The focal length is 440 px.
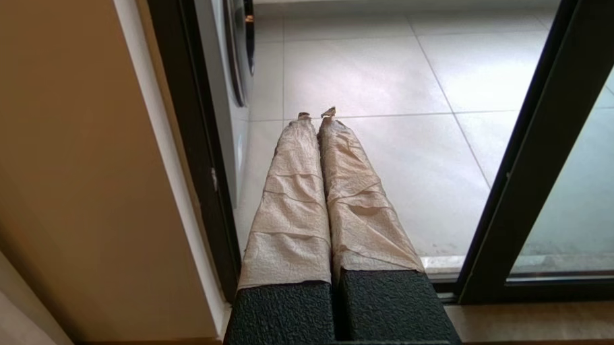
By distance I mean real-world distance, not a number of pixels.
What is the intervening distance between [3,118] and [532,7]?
229.8 centimetres

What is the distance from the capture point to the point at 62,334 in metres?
0.746

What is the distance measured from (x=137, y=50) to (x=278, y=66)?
1.457m

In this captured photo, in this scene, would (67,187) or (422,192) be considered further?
(422,192)

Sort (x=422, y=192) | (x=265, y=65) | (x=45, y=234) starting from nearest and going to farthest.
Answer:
(x=45, y=234) → (x=422, y=192) → (x=265, y=65)

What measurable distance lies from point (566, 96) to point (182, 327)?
75.0 cm

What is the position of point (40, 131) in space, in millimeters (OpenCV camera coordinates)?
(-313, -48, 492)

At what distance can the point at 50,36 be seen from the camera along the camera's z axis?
1.344 feet

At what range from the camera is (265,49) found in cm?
197.9

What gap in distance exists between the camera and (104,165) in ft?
1.754

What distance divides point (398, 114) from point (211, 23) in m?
0.965

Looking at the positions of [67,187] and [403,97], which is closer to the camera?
[67,187]

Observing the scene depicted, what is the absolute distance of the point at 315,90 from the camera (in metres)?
1.751

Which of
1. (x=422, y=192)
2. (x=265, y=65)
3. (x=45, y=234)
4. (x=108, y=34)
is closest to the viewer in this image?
(x=108, y=34)

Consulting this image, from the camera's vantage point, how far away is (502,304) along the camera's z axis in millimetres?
1025

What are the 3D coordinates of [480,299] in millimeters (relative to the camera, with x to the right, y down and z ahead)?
(385, 282, 1009)

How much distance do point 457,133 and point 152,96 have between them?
125.3 cm

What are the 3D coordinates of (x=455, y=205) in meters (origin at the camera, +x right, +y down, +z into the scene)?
(0.431, 0.095, 1.314)

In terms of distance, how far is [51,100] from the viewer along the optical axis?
1.513ft

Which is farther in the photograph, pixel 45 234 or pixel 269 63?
pixel 269 63

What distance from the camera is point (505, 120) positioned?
157.6cm

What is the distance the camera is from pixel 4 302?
59.7 cm

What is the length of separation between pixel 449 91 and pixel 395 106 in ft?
0.746
